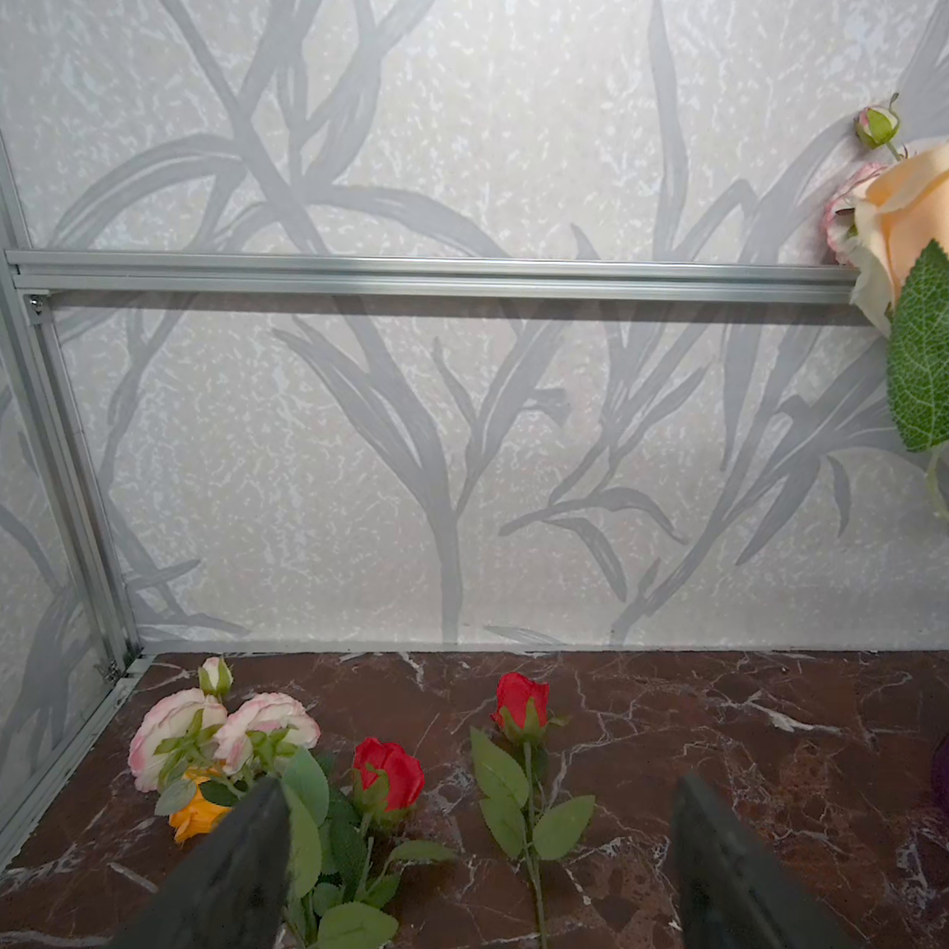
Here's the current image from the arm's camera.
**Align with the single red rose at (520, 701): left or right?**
Right.

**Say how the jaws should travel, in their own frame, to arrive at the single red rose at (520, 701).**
4.3 cm right; 30.7 cm down; 31.9 cm forward.

